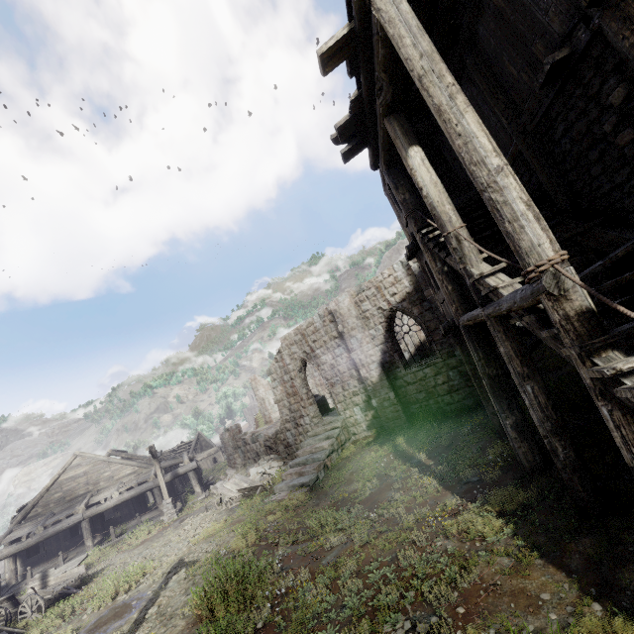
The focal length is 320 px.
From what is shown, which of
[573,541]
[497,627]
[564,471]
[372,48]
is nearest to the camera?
[497,627]

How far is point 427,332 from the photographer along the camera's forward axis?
14938mm

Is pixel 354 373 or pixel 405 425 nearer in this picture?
pixel 405 425

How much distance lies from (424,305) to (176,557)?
14.8 m

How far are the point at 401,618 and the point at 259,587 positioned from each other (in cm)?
400

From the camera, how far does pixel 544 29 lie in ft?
16.3

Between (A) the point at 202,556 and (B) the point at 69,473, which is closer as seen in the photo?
(A) the point at 202,556

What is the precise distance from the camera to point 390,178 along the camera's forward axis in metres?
9.09

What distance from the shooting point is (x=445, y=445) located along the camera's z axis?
11945 mm

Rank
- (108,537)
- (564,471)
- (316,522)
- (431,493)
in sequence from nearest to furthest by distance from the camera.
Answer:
(564,471), (431,493), (316,522), (108,537)

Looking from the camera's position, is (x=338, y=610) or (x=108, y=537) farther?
(x=108, y=537)

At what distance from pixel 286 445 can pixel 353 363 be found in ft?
25.9

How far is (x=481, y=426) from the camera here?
11875mm

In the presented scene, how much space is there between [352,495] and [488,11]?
45.4 feet

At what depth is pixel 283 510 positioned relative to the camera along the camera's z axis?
42.7ft

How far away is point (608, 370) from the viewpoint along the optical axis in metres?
3.15

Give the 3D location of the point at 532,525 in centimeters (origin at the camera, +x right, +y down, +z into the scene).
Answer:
(382, 370, 562)

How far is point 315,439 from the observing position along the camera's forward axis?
57.6 feet

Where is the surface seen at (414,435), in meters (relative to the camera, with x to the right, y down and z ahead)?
(4.41, 5.35, 14.32)

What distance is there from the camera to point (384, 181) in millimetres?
10938

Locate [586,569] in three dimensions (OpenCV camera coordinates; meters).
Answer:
(3.74, 3.49, 4.39)

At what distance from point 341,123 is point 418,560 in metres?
9.50

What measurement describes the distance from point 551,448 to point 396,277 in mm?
10894
